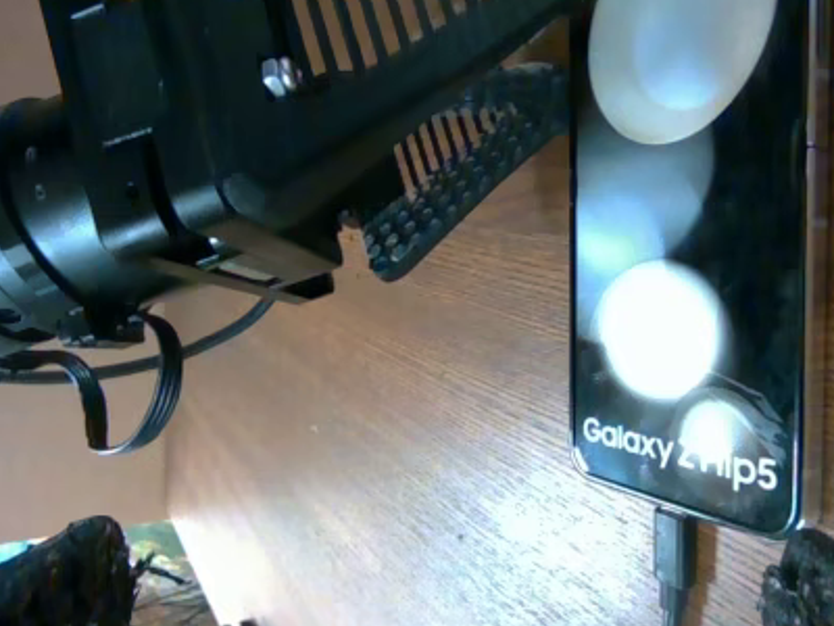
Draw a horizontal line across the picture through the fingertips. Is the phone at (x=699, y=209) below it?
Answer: no
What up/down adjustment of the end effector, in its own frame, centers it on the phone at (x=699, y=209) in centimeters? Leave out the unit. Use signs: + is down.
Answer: -2.6
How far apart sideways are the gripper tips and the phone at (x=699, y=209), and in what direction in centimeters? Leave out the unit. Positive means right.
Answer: 5.6
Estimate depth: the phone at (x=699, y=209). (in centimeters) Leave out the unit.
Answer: 15.9
